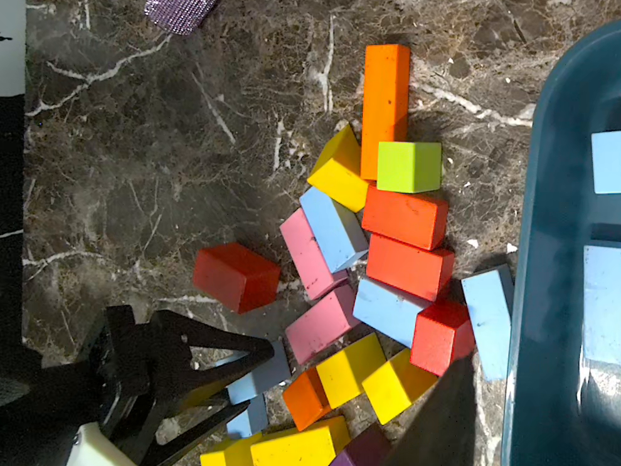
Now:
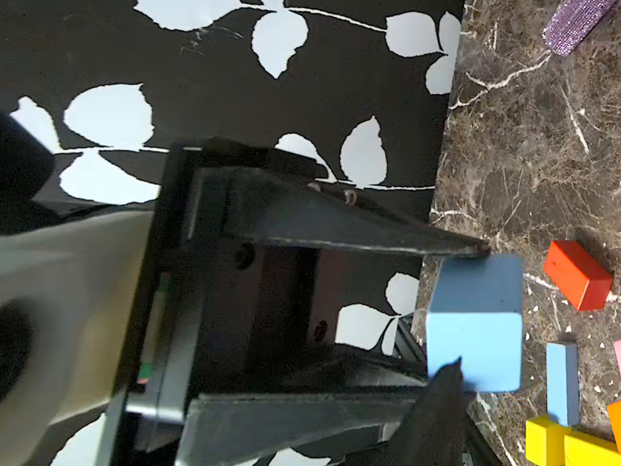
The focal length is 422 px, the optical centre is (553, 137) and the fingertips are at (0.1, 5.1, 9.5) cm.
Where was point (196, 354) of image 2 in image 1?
out of view
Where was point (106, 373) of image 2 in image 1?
out of view
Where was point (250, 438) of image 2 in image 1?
out of view
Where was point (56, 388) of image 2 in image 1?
out of view
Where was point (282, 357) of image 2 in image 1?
out of view
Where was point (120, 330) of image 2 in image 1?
out of view
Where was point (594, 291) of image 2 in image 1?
[257, 288]
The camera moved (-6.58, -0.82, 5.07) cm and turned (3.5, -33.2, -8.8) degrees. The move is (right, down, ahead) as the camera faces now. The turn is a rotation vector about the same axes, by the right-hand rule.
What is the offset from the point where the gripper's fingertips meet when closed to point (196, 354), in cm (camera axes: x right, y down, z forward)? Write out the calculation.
Same point in image 1: out of view, so can't triangulate
Depth by eye ≈ 12.0 cm
Right of the camera ≈ -10.2 cm
Down from the camera ≈ 5.8 cm
From the fingertips = (right, down, depth) − fingertips = (-10.2, 5.8, 12.0) − (0.1, 5.1, 9.5) = (-10.3, 0.7, 2.5) cm
Between the fingers? no
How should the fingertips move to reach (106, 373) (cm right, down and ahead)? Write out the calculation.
Same point in image 1: out of view, so can't triangulate
Depth by eye ≈ 12.2 cm
Right of the camera ≈ -13.0 cm
Down from the camera ≈ 6.4 cm
From the fingertips = (right, down, depth) − fingertips = (-13.0, 6.4, 12.2) − (0.1, 5.1, 9.5) = (-13.1, 1.3, 2.7) cm
Between the fingers? no
